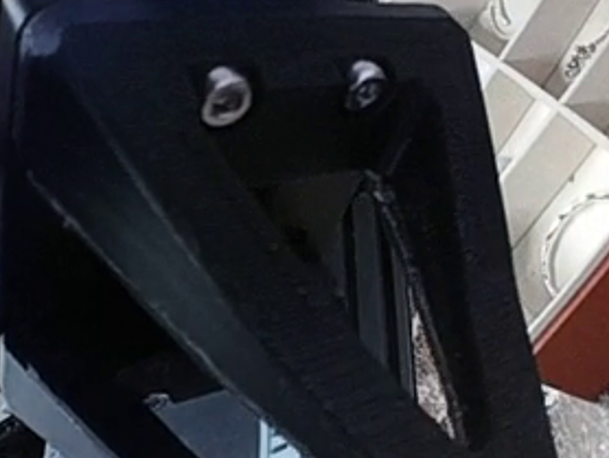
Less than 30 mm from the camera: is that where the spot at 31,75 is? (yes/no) no
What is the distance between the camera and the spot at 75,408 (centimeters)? Somewhere near 11.1 cm.
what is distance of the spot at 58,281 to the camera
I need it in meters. The depth is 0.116 m.
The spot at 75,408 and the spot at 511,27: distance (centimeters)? Approximately 36.2 cm.
